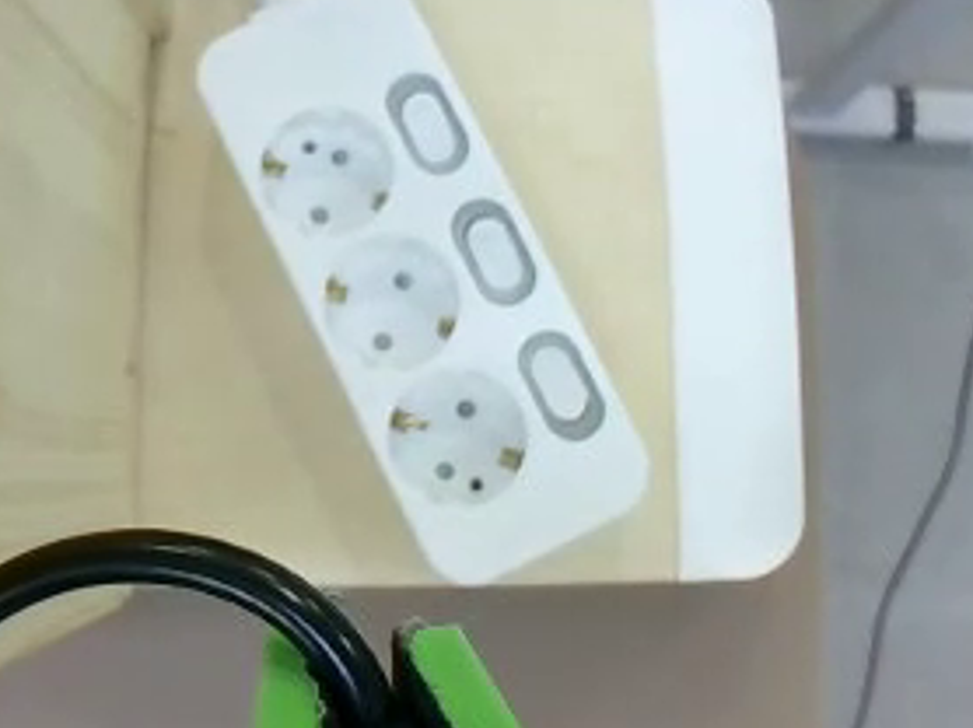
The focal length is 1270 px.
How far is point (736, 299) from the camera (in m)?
0.38
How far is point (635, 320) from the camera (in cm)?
37.9
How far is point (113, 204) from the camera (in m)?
0.36
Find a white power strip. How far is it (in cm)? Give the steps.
Pixel: (491, 411)
Edge pixels: (313, 326), (526, 219)
Size in the image = sqrt((526 - 313)^2 + (326 - 219)^2) = 238 px
Physical size: about 6.6 cm
Distance = focal length * physical size / size in the image = 1270 * 6.6 / 238 = 35.2 cm
